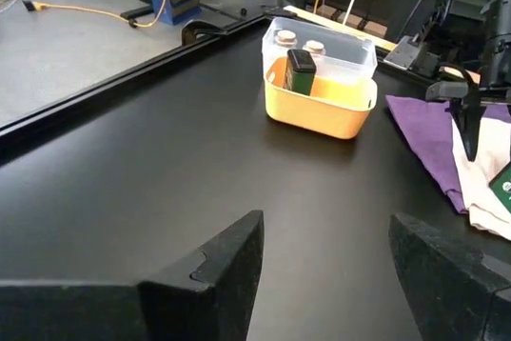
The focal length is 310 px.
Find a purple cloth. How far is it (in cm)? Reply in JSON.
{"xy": [422, 118], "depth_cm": 51.1}
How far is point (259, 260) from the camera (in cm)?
9.6
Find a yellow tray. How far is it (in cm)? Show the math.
Location: (329, 112)
Endpoints: (265, 86), (369, 112)
Size in pixels = √((369 - 265)² + (112 - 86)²) = 107 px
Actual size ≈ 13.8 cm
Depth = focal length · actual size / size in pixels = 310 · 13.8 / 107 = 40.0 cm
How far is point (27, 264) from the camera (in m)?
0.255
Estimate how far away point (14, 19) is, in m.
2.283
